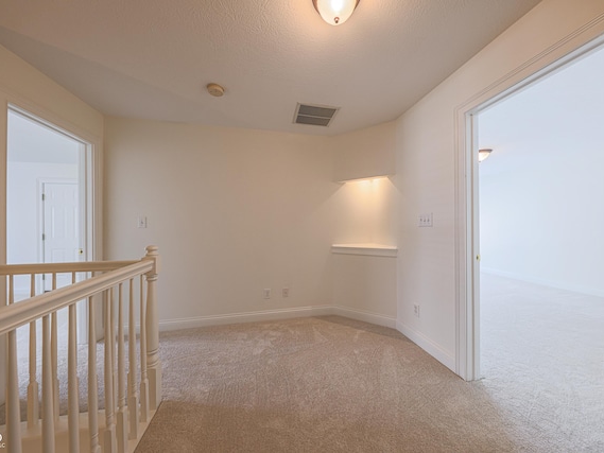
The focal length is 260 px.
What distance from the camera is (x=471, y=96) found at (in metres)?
1.77

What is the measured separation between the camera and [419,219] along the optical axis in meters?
2.37

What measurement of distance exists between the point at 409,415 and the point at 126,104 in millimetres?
3330

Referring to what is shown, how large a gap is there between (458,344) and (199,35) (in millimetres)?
2711

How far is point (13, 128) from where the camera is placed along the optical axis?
3.21 m

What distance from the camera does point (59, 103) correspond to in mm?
2211

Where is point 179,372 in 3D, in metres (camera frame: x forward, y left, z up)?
(2.04, 0.93, -1.12)

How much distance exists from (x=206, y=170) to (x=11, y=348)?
93.8 inches

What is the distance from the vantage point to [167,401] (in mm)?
1726

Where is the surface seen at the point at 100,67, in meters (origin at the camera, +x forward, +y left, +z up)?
(1.94, 1.44, 1.14)

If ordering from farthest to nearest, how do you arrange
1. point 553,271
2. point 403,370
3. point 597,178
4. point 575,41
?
point 553,271
point 597,178
point 403,370
point 575,41

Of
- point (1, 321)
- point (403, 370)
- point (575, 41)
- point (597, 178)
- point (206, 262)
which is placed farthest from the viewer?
point (597, 178)

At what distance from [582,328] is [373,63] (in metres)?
3.45

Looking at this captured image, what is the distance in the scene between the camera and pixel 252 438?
142 centimetres

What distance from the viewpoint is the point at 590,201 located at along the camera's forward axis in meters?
3.92

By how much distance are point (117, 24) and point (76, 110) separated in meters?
1.25

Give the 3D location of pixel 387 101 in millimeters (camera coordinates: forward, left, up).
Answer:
(2372, -794, 1145)

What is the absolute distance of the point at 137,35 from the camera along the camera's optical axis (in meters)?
1.62

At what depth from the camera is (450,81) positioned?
1.97 metres

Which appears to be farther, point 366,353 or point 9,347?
point 366,353

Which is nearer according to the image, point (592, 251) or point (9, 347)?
point (9, 347)

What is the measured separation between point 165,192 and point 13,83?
1.28 m

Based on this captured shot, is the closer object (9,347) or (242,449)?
(9,347)
